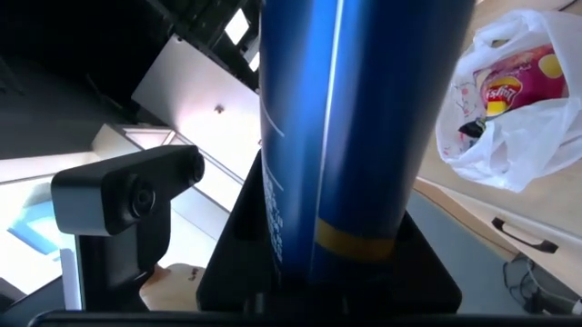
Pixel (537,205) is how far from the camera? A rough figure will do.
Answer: Approx. 16 in.
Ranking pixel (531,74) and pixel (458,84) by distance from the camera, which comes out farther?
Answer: Pixel (458,84).
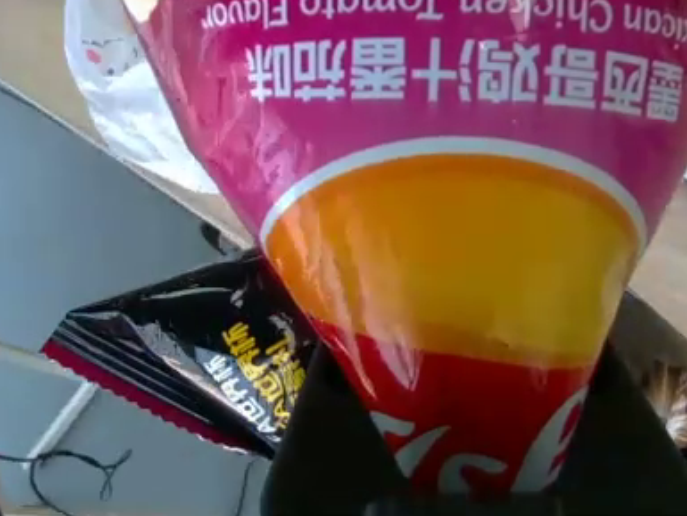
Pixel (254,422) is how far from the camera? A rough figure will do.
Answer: Approx. 5 in.
